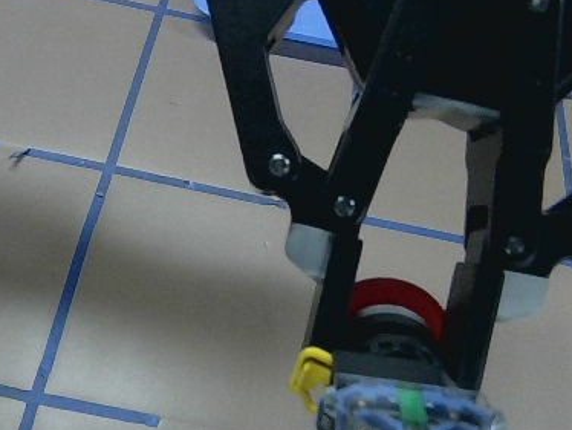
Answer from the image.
distance from camera to the spot at (459, 91)? Tell me briefly.
0.189 m, roughly.

distance from camera to the spot at (196, 193)? Tell me briefly.
0.700 m, roughly.

distance from camera to the spot at (445, 355)? Tell me briefly.
0.199 m, roughly.

distance from camera to the spot at (491, 262)? Tell me briefly.
0.192 m, roughly.

distance from camera to the spot at (545, 222)? Tell me briefly.
0.193 m, roughly.

